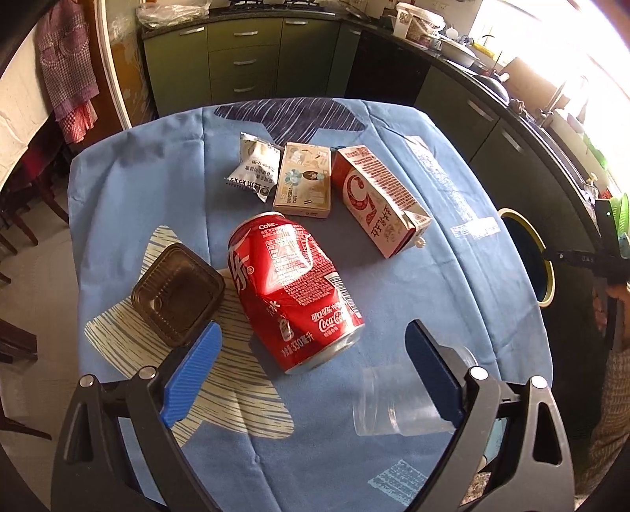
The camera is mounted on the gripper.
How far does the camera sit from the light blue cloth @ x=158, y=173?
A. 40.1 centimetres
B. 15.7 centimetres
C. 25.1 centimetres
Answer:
C
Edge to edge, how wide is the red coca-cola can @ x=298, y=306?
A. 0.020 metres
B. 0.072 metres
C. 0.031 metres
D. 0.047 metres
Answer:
B
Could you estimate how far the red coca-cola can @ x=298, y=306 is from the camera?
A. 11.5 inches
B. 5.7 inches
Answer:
B
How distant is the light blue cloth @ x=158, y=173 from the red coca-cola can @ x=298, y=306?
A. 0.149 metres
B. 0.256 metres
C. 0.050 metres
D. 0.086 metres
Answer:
B
